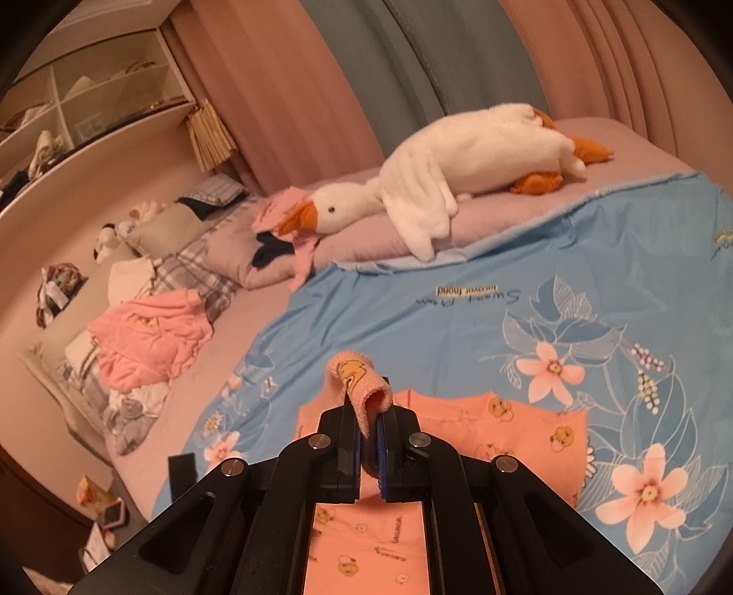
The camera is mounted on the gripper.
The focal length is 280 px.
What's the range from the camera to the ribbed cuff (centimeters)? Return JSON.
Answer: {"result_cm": 10.8}
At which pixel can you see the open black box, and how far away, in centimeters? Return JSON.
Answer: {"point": null, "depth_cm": null}
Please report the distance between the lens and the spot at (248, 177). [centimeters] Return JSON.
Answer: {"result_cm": 150.5}
